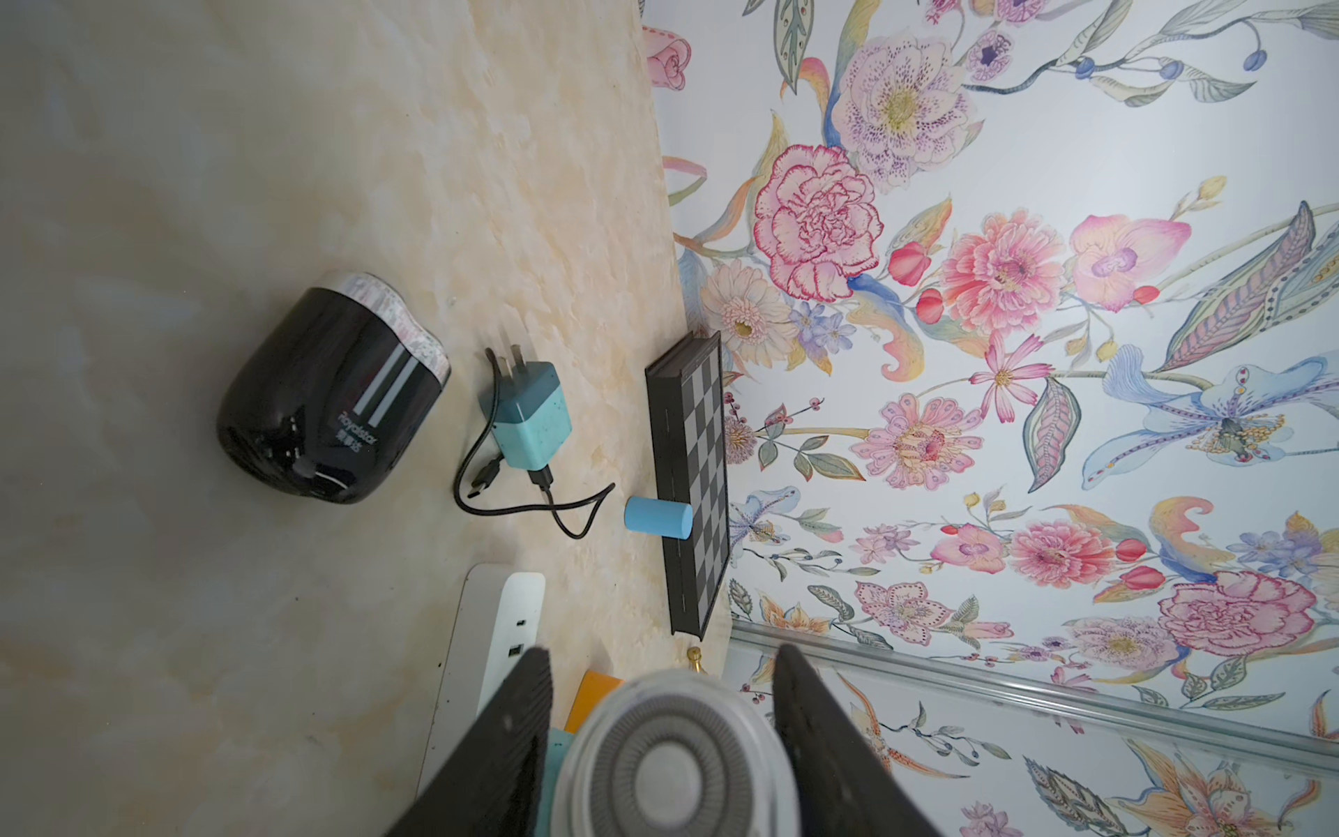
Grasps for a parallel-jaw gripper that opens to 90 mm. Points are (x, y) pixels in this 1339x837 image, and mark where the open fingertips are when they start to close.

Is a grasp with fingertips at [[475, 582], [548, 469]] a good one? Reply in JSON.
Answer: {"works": false, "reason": "misses"}

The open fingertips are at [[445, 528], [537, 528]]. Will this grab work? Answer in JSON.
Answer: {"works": false, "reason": "misses"}

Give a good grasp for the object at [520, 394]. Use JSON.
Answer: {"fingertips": [[467, 503], [534, 356]]}

